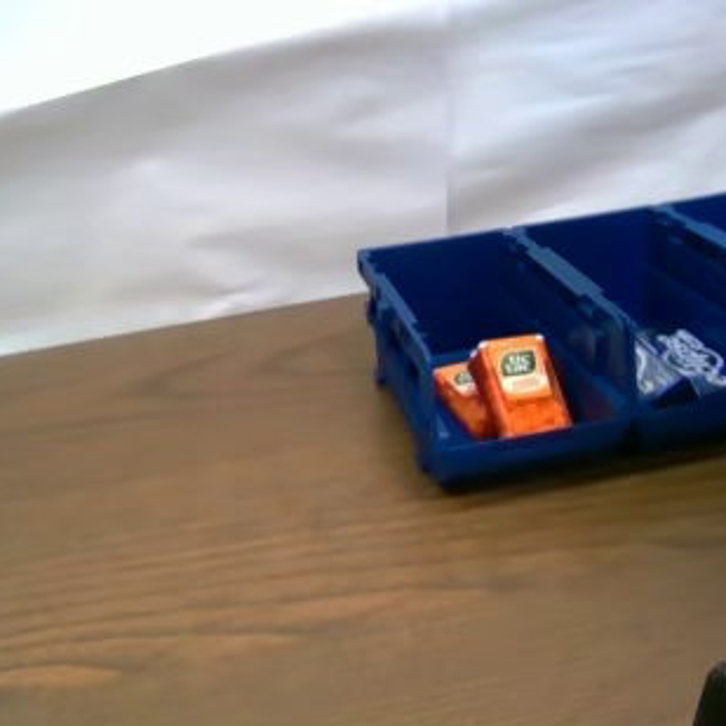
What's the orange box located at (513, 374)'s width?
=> 3.8 cm
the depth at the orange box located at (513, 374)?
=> 39.4 cm
